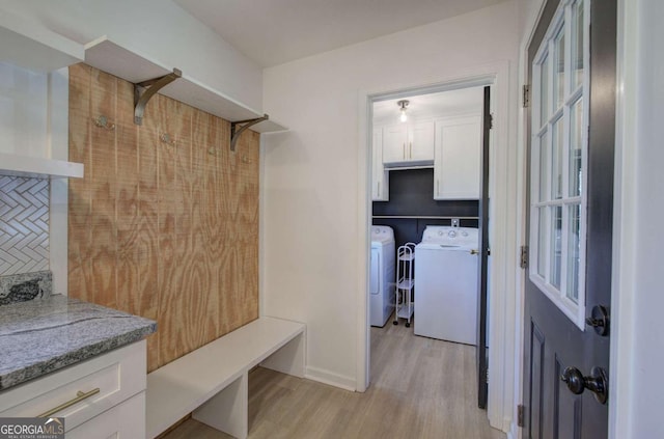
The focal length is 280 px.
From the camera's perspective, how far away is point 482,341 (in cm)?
171

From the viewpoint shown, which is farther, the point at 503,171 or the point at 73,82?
the point at 503,171

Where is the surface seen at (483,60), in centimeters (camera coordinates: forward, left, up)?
(159, -86, 90)

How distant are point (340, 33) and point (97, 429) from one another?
2.16 m

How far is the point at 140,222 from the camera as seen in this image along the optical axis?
1.42 meters

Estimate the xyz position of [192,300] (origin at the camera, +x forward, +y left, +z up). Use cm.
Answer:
(168, 83, -48)

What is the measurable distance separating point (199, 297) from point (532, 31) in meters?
2.19

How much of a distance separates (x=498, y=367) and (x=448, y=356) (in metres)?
0.94

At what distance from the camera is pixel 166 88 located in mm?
1418

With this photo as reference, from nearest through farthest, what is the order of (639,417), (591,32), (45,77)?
(639,417), (591,32), (45,77)

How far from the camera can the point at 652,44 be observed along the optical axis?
47 centimetres

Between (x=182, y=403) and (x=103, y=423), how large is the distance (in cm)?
54

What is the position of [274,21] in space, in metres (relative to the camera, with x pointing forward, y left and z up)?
(1.69, 0.34, 1.19)

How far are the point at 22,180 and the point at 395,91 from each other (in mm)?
1866

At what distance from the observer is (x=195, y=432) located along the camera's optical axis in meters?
1.58

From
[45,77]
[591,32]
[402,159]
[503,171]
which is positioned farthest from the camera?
[402,159]

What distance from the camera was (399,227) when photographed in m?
3.64

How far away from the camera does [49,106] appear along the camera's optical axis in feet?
3.59

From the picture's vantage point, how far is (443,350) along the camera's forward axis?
8.38ft

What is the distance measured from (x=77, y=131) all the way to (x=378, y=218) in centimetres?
308

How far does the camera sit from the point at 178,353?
1.60 meters

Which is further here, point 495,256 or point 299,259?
point 299,259
